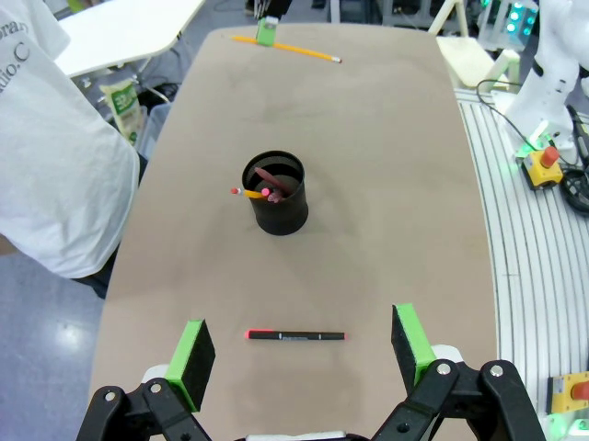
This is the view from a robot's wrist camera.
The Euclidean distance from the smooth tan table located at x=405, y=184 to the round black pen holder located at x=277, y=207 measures 9 in.
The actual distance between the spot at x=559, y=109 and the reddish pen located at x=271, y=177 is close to 28 in.
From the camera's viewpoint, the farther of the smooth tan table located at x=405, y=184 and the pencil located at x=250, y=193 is the smooth tan table.
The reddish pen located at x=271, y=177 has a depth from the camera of 17 in.
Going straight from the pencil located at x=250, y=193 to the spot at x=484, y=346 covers 15 in.
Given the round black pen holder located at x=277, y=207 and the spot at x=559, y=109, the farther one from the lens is the spot at x=559, y=109.
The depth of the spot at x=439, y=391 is 3 in.
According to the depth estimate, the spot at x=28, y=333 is 55 in from the camera.
